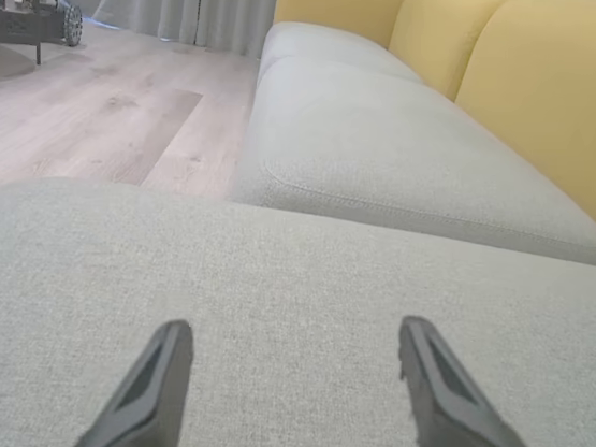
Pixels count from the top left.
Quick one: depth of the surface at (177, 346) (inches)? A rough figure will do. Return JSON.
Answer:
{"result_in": 4}
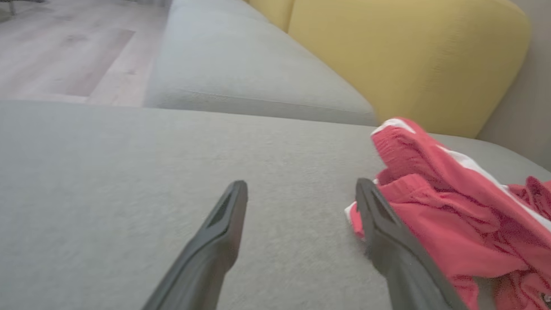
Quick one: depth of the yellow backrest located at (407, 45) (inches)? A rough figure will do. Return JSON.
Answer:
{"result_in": 26}
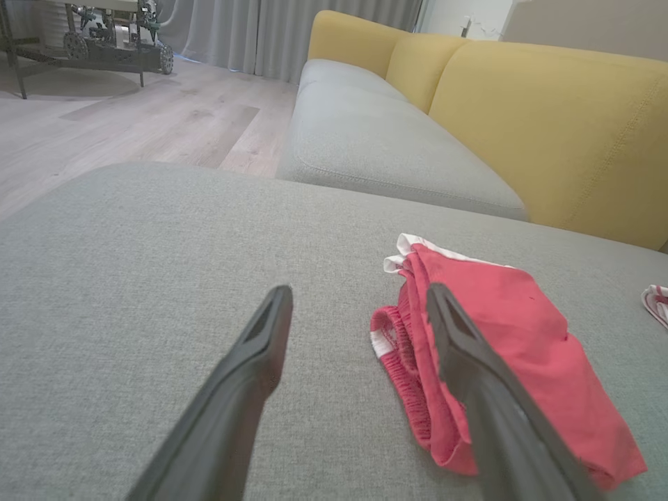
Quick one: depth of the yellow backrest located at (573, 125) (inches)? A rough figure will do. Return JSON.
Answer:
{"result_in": 27}
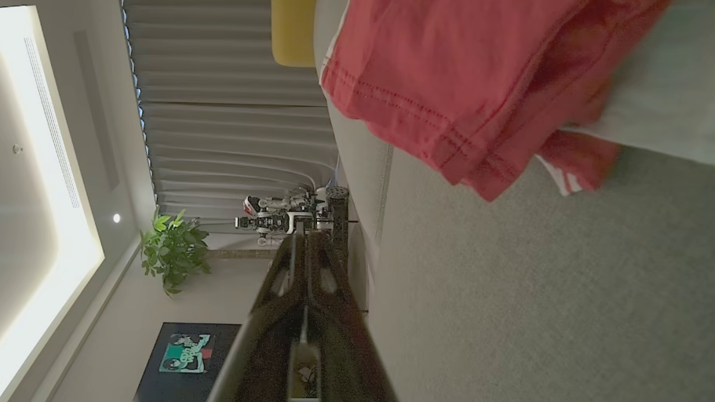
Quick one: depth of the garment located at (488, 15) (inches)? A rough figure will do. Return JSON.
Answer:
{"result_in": 6}
